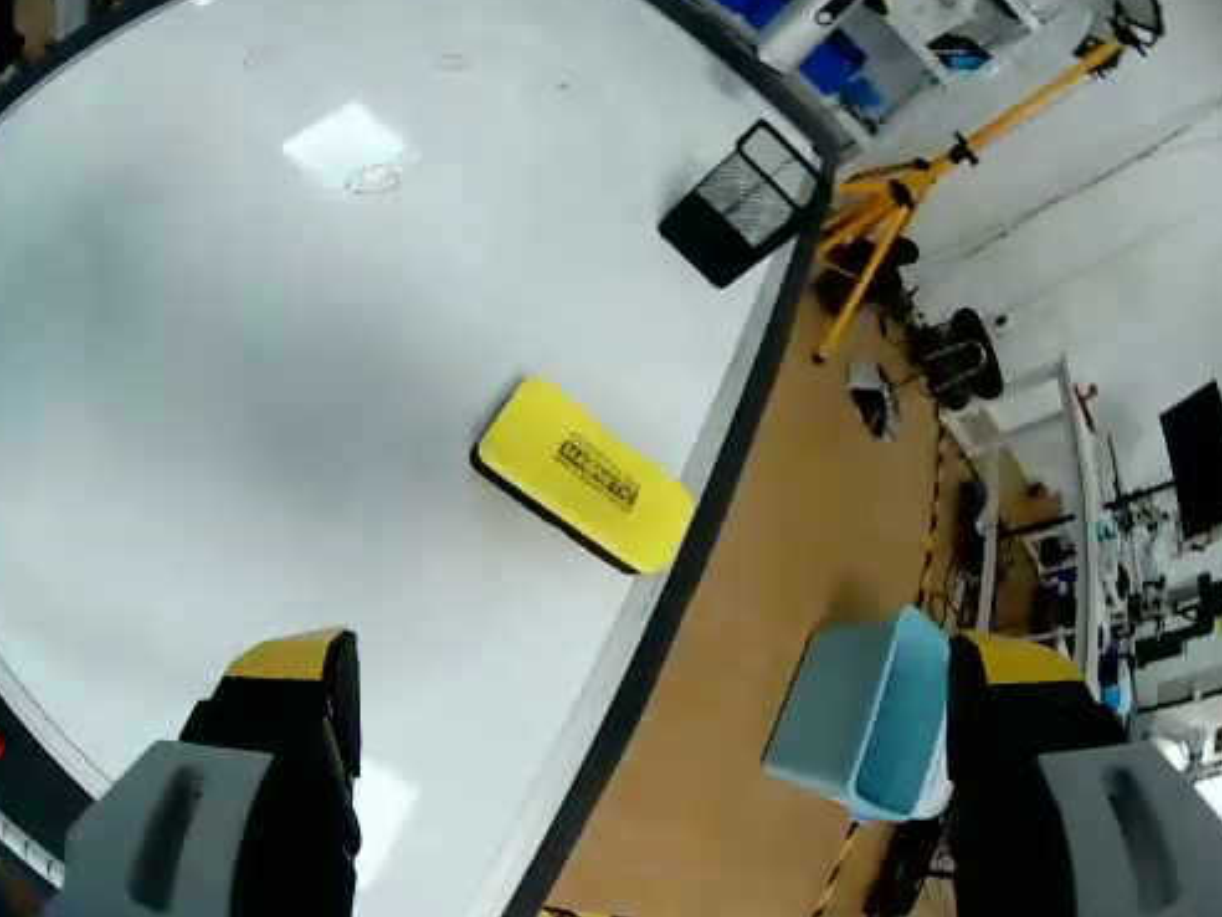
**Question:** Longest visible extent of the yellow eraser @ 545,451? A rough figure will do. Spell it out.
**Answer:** One hundred seven millimetres

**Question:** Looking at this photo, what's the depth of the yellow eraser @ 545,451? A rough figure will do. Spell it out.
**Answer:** Two hundred thirty-five millimetres

